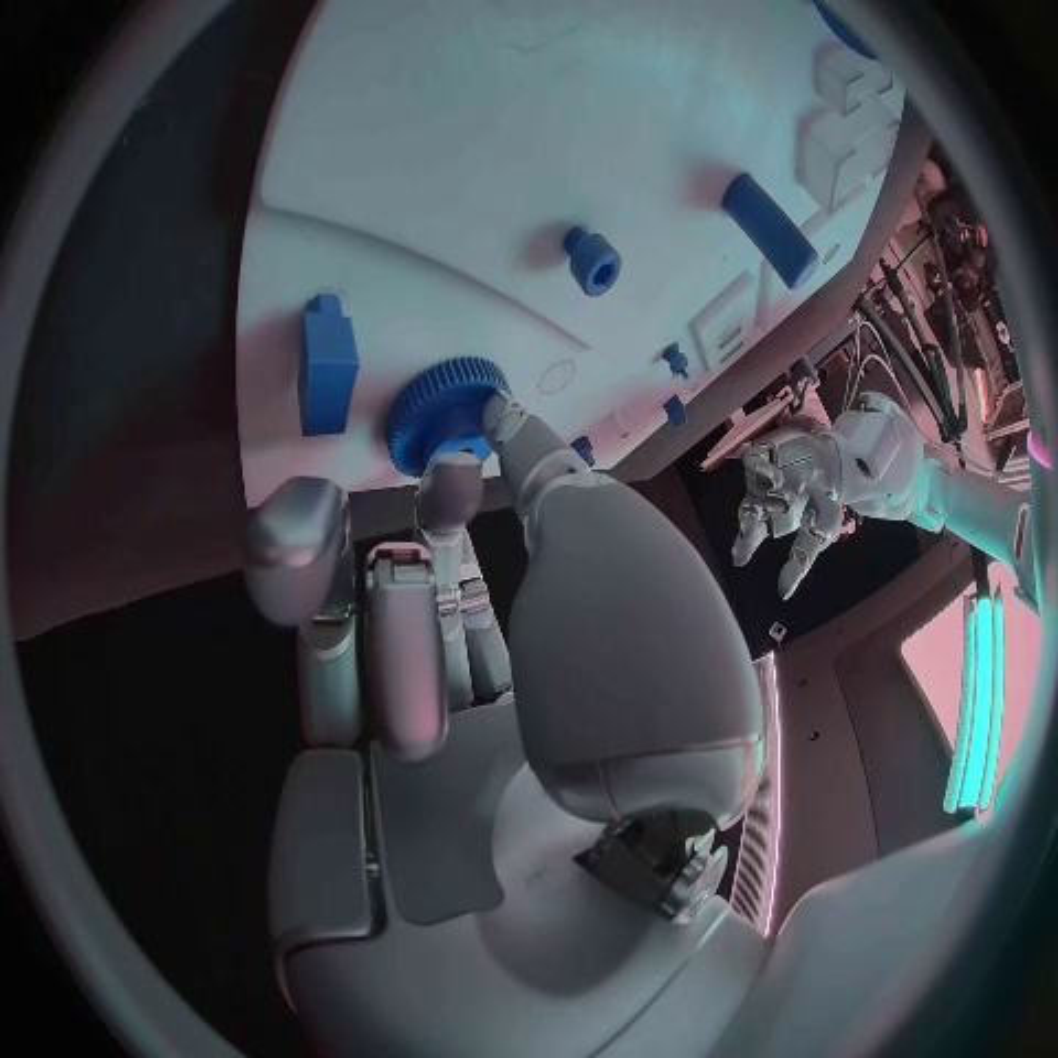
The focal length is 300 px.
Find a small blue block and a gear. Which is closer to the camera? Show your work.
Small blue block: at (329, 364), depth ≈ 5.4 cm
Gear: at (446, 406), depth ≈ 11.2 cm
Comparison: 5.4 < 11.2
Answer: small blue block
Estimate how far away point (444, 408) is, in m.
0.112
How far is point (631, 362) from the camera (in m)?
0.172
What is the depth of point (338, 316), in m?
0.060
